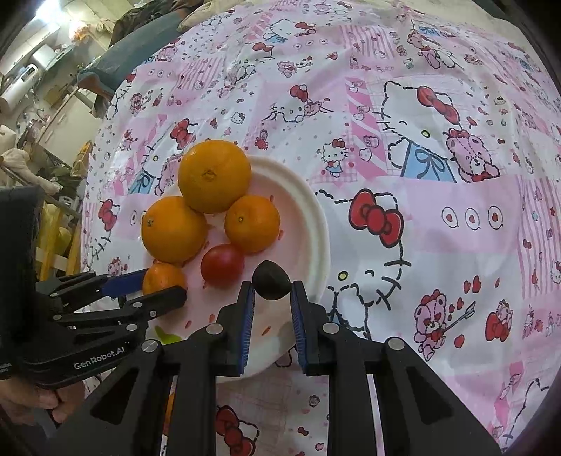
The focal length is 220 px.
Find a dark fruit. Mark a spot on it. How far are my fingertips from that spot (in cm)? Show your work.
Where the fingertips would meet: at (273, 293), depth ≈ 12.9 cm
Dark fruit: at (271, 282), depth ≈ 11.6 cm
Ahead = object depth − fingertip depth = 11.6 − 12.9 = -1.3 cm
Right of the fingertips ≈ -0.1 cm
Down from the fingertips ≈ -1.0 cm
Straight-line distance = √(ahead² + right² + down²) = √((-1.3)² + (-0.1)² + (-1.0)²) = 1.6 cm
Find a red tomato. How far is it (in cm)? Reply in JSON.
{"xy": [223, 263], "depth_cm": 15.6}
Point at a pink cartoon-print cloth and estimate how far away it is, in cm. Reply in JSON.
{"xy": [421, 128], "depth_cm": 14.7}
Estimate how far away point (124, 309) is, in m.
0.11
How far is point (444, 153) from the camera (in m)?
0.13
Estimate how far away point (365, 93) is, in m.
0.19
